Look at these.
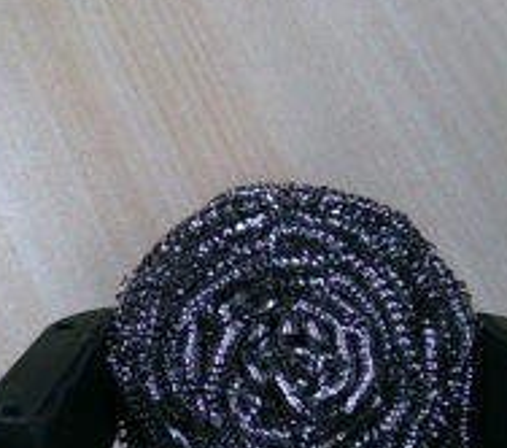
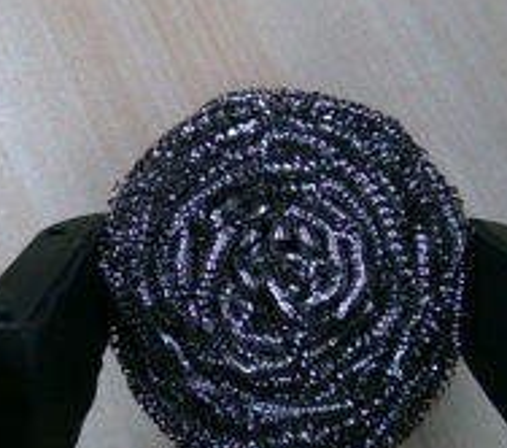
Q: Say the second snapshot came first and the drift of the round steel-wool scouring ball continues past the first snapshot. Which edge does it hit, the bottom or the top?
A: the bottom
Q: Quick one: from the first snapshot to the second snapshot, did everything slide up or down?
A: up
